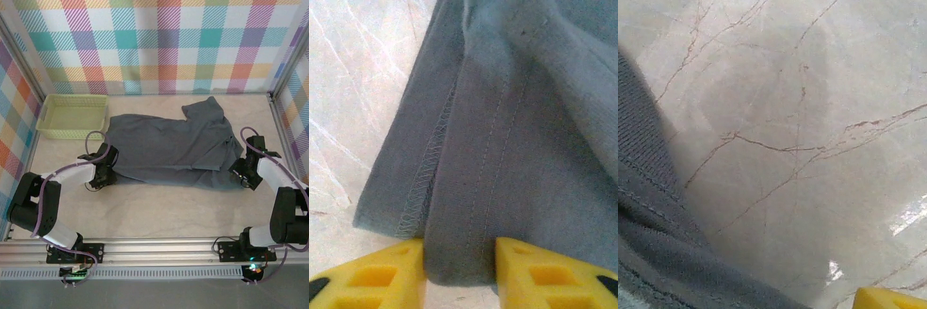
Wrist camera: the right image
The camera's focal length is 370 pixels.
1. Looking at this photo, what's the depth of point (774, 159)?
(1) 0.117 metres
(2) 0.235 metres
(1)
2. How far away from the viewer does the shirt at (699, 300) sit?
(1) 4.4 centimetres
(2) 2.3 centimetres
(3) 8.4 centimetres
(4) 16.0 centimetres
(3)
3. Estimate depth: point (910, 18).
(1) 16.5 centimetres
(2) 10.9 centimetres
(2)
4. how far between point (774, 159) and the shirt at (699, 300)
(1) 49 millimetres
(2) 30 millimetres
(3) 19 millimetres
(1)
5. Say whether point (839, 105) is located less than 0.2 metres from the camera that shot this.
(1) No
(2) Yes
(2)
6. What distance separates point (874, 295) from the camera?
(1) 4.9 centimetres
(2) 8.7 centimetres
(2)
